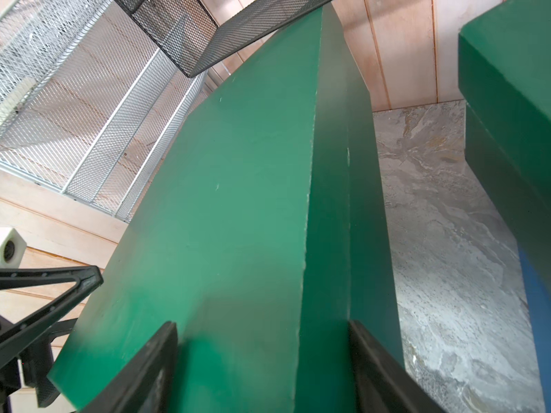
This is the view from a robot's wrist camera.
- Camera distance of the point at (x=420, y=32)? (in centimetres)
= 34.3
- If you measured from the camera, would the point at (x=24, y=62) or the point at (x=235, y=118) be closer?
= point at (x=235, y=118)
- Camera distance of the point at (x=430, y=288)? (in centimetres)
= 29.3
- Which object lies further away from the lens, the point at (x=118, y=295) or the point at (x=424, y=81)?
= point at (x=424, y=81)
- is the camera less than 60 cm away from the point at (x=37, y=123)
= Yep
